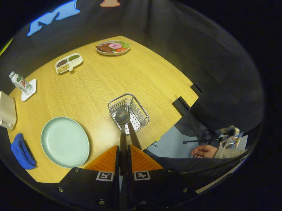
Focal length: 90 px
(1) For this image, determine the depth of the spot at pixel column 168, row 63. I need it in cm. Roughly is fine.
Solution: ~53 centimetres
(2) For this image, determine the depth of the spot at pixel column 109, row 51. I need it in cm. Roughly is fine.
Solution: ~44 centimetres
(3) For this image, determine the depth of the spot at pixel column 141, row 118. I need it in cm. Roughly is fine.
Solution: ~30 centimetres
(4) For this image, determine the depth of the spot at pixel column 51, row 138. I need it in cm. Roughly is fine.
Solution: ~19 centimetres
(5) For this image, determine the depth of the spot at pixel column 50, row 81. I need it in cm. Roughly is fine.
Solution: ~29 centimetres
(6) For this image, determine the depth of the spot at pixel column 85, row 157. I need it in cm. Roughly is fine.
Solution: ~21 centimetres
